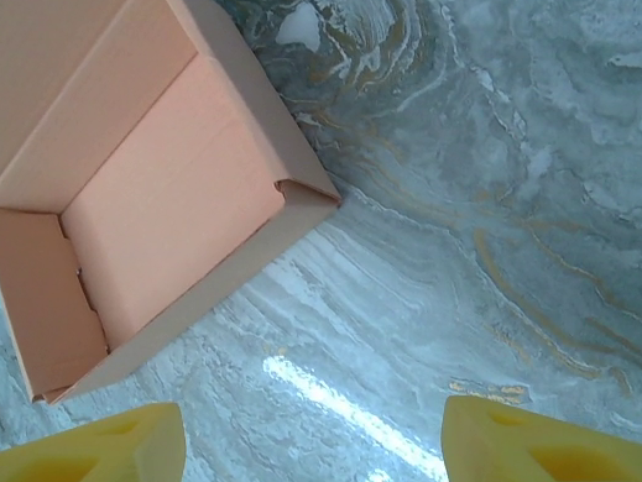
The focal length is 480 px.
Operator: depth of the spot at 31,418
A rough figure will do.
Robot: About 27 centimeters
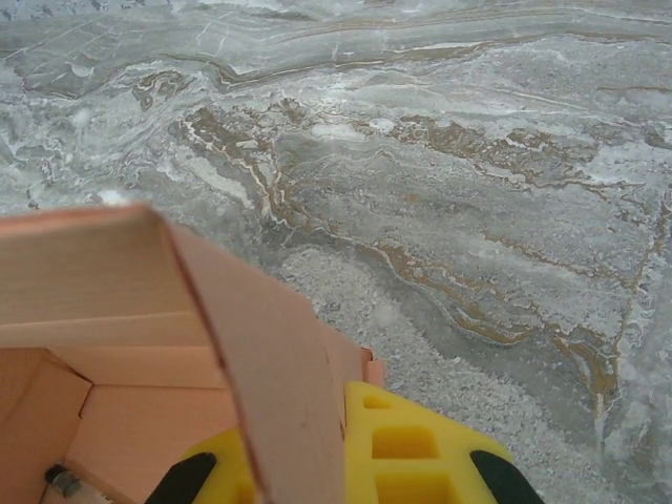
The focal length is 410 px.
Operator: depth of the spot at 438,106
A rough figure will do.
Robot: About 28 centimeters
